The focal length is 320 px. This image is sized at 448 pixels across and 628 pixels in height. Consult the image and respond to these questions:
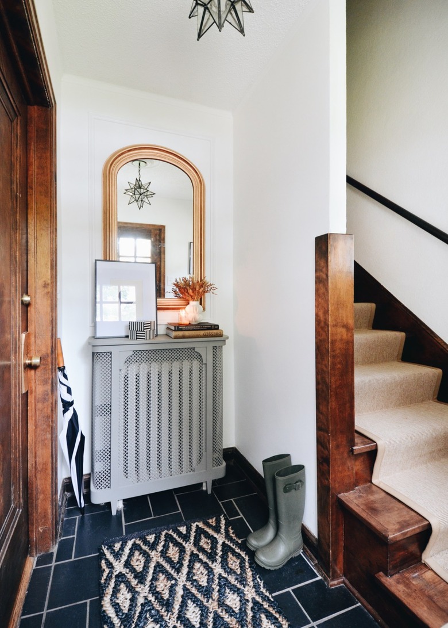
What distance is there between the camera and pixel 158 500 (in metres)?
2.04

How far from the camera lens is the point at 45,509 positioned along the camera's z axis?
1572mm

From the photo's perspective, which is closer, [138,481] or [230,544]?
[230,544]

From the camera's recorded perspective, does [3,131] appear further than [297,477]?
No

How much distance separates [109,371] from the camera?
1.89 metres

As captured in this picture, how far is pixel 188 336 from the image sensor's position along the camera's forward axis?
2068mm

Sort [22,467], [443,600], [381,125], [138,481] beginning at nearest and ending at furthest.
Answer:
[443,600] → [22,467] → [138,481] → [381,125]

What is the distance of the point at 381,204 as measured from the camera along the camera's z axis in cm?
243

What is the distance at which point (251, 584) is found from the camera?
1.40 metres

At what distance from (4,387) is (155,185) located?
1.72m

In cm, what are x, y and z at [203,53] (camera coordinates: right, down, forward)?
(-13, -156, 192)

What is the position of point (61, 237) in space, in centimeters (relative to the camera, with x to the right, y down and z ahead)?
(-104, -49, 204)

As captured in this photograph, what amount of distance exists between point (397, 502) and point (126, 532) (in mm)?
1370

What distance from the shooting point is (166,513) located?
1894 mm

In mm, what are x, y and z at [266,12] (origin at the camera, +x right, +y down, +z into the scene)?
(221, -1557, 1651)

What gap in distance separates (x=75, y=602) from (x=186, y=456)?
868 mm

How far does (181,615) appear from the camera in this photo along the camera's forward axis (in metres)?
1.26

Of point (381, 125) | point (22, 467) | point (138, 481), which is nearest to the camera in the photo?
point (22, 467)

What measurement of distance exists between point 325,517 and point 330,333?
841 millimetres

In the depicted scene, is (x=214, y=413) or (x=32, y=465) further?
(x=214, y=413)

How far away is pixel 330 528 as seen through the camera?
4.69 ft

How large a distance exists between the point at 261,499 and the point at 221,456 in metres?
0.35

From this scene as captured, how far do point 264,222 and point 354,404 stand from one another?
3.95 ft
